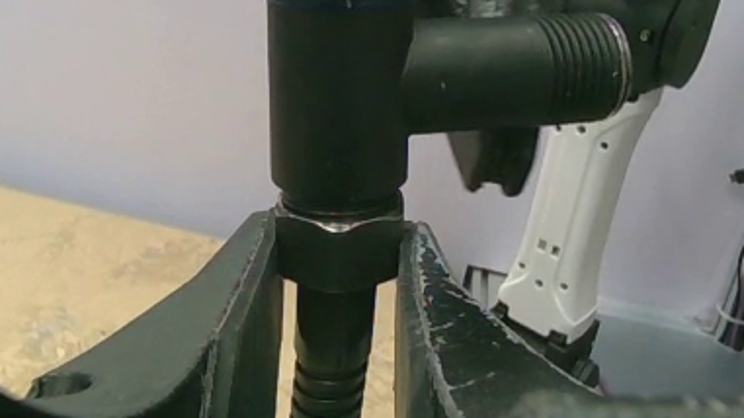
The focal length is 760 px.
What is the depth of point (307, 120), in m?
0.125
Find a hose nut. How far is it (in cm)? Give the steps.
Position in the image: (336, 233)
Opposite edges: (340, 221), (342, 291)
Size in the image = √((342 - 340)² + (291 - 221)²) = 70 px
Real size ≈ 1.2 cm
Distance from the camera = focal length · real size / size in the image = 760 · 1.2 / 70 = 13.0 cm
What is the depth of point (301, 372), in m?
0.138
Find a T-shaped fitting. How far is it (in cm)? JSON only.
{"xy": [340, 6], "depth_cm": 11.8}
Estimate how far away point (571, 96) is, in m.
0.135
